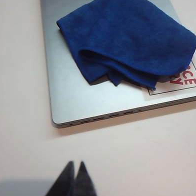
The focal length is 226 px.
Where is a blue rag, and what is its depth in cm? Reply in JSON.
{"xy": [129, 34], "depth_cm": 33.4}
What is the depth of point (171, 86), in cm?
32.1
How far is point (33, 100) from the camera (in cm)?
35.0
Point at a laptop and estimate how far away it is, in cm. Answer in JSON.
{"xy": [69, 84], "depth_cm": 33.5}
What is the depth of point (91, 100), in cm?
31.9
